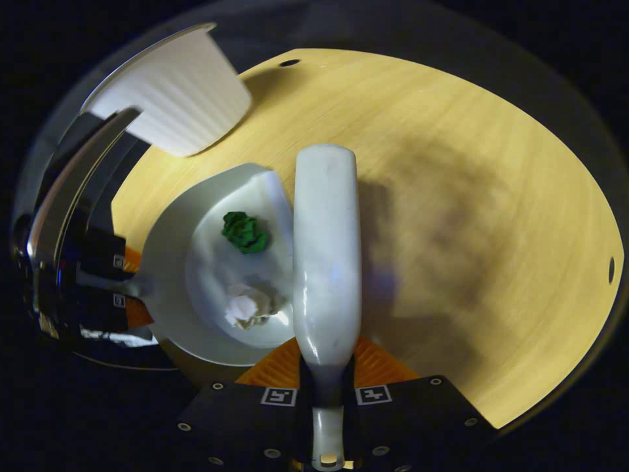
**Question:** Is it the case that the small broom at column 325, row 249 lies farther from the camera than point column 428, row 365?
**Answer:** no

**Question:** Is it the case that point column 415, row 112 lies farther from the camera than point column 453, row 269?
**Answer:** yes

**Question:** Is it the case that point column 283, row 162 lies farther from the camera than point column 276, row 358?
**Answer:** yes

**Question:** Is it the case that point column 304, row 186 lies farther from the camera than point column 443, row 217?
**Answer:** no

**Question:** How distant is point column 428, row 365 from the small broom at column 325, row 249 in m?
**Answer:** The distance is about 0.19 m.

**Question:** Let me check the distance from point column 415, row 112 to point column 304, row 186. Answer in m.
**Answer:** Around 0.22 m.

